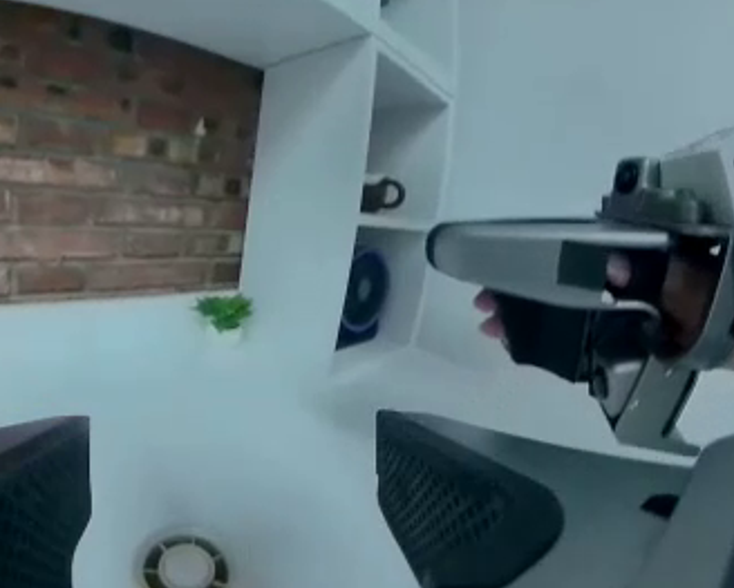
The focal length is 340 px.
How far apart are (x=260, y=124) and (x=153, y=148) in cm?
20.2

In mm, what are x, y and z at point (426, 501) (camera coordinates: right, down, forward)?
(16, 48, 78)

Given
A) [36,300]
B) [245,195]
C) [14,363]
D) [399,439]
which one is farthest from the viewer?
[245,195]

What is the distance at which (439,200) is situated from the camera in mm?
688

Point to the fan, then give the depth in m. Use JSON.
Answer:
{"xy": [361, 298], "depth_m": 0.633}

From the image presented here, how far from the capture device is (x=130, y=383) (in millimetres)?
376

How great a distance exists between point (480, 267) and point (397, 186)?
463 millimetres

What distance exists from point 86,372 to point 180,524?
0.27 metres

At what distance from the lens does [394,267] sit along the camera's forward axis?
732 mm

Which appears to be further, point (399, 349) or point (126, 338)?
point (399, 349)

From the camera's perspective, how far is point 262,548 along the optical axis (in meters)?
0.25

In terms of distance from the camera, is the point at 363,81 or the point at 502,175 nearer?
the point at 363,81

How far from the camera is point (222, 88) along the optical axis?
0.55 metres

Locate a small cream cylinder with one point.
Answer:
[182, 575]

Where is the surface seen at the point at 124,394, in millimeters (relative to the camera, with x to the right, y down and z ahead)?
(-296, 141, 352)

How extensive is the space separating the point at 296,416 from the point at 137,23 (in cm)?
61.1

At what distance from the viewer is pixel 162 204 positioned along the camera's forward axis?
0.52 metres

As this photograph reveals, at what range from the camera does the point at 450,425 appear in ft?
0.28

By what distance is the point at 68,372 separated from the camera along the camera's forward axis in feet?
1.12
